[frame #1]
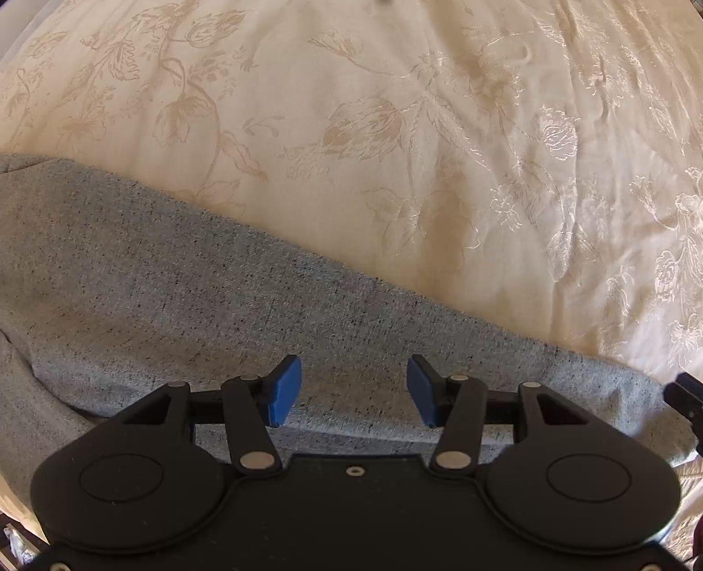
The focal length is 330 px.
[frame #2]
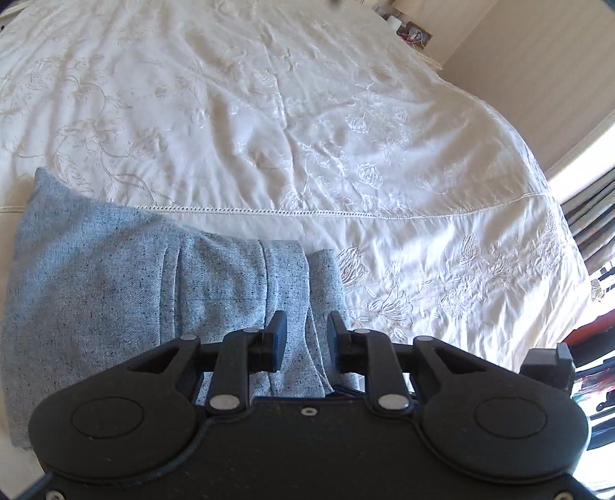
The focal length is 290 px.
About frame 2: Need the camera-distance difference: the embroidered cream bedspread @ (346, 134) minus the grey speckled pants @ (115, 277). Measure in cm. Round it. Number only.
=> 29
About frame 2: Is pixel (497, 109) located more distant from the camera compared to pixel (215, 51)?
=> yes
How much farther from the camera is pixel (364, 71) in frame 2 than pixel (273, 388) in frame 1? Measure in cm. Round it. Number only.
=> 56
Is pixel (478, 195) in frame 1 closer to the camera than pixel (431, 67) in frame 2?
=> yes
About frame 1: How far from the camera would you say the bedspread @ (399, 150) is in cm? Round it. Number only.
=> 22
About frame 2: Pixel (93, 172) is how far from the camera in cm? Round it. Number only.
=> 24
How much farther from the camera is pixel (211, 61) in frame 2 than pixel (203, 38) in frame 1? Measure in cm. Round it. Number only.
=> 19
